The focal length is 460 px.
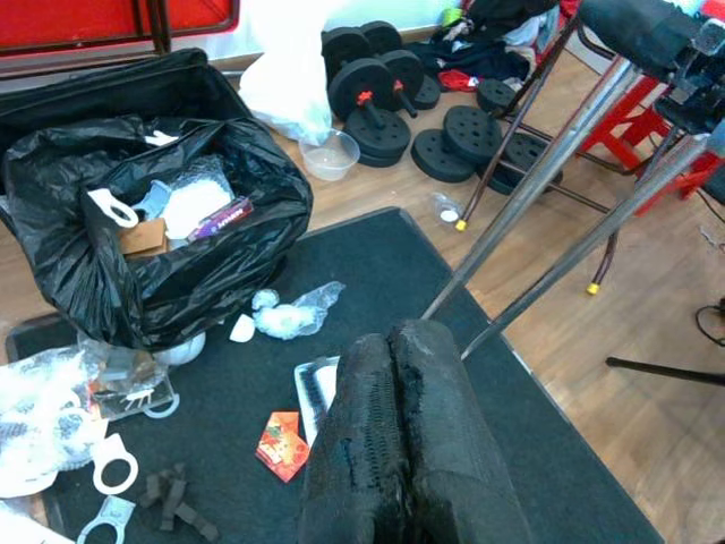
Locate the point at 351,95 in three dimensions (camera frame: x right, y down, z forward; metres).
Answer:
(-0.049, -0.500, 1.294)

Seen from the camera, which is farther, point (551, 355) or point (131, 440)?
point (551, 355)

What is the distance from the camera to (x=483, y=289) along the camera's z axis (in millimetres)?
1169

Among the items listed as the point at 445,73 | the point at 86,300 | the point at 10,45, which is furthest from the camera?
the point at 445,73

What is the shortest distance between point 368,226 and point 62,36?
0.777 meters

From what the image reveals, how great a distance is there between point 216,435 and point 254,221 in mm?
386

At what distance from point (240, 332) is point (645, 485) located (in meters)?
0.925

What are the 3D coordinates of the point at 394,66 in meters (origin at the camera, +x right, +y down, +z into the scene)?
(0.074, -0.598, 1.325)

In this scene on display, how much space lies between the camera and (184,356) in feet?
2.757

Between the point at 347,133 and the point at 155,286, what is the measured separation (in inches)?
29.20

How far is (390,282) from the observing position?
109.1 centimetres

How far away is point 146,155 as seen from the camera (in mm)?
852

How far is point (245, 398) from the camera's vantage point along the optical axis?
84.9cm

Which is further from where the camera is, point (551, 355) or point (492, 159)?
point (492, 159)

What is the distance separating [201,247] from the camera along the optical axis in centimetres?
79.4

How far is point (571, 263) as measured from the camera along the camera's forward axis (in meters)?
0.541

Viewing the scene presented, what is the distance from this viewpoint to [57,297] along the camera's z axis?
65.7 cm

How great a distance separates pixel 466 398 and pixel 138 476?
82.4 cm

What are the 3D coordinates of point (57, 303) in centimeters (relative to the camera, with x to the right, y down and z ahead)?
(-45.2, 4.4, 65.9)

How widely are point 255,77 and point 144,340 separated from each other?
769mm

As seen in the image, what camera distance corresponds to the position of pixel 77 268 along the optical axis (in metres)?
0.681

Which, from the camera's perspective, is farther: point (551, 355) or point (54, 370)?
point (551, 355)

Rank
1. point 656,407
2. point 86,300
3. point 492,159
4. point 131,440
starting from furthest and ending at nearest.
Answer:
point 492,159 > point 656,407 > point 131,440 > point 86,300
